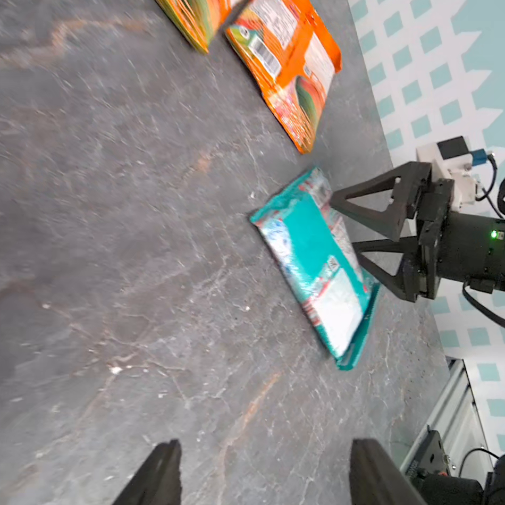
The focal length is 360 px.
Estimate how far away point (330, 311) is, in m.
0.339
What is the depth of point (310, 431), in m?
0.301
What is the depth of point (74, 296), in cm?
18.9
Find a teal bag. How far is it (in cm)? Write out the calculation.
Position in the image: (300, 224)
Edges: (283, 190), (367, 333)
Size in the image = sqrt((367 - 283)^2 + (333 - 190)^2) = 166 px
True size ≈ 16.8 cm
Distance = focal length * true size / size in the image = 360 * 16.8 / 166 = 36.4 cm
